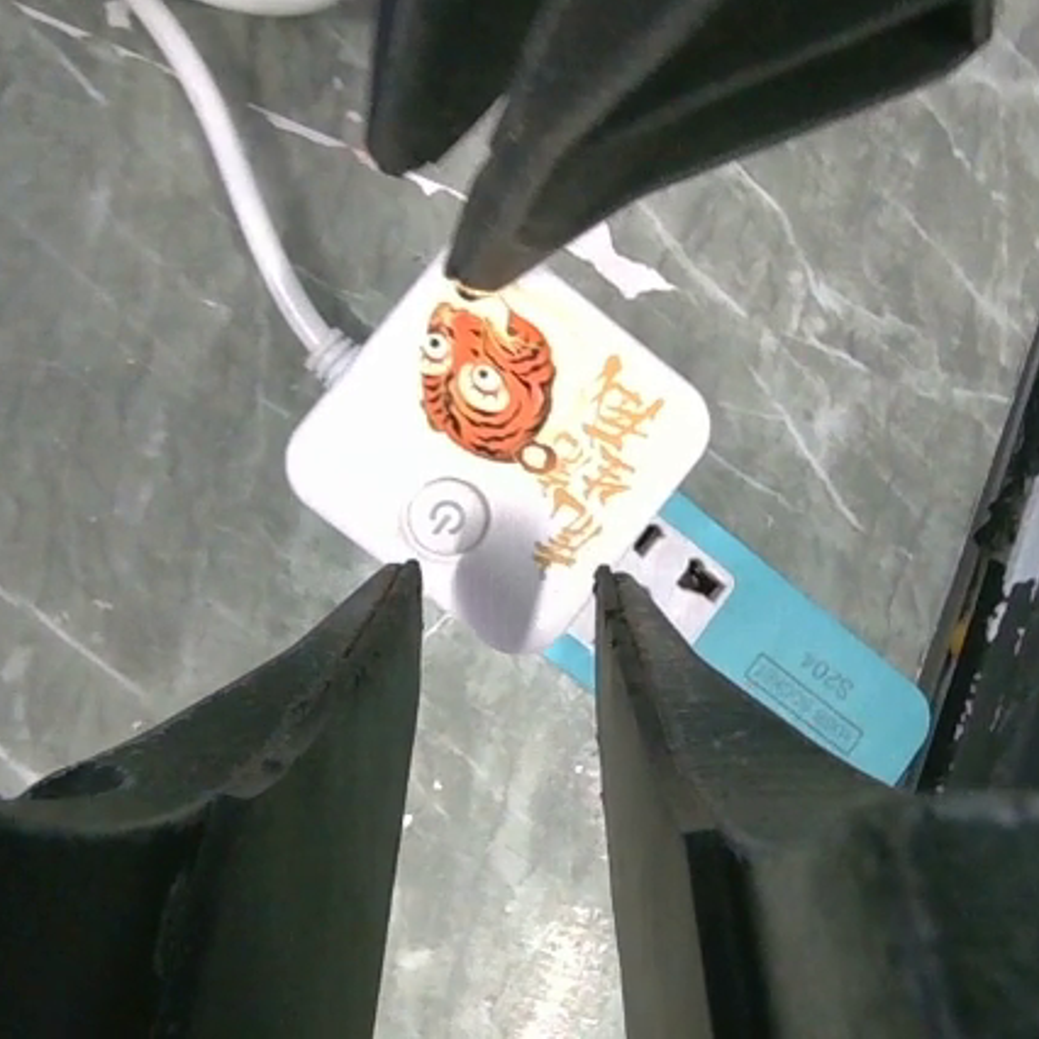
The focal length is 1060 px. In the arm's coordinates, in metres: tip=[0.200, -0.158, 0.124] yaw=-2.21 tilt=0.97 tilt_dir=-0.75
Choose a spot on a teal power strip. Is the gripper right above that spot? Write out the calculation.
Teal power strip: at (779, 647)
Going straight down, the gripper lands at: (489, 576)
Offset right in the image ≈ 0.075 m
Offset up in the image ≈ -0.018 m
Image right, in the arm's axes = (cos(yaw), sin(yaw)) = (cos(-2.21), sin(-2.21)) = (-0.597, -0.803)
Image up, in the arm's axes = (-sin(yaw), cos(yaw)) = (0.803, -0.597)
Move = offset right · image right + offset up · image up = 0.075 · (-0.597, -0.803) + (-0.018) · (0.803, -0.597) = (-0.059, -0.049) m
Goal = tip + move = (0.200, -0.158) + (-0.059, -0.049) = (0.141, -0.207) m
Distance to move = √((-0.059)² + (-0.049)²) = 0.077 m
Lined up (within 0.02 m)? 0.077 ≥ 0.02, so no
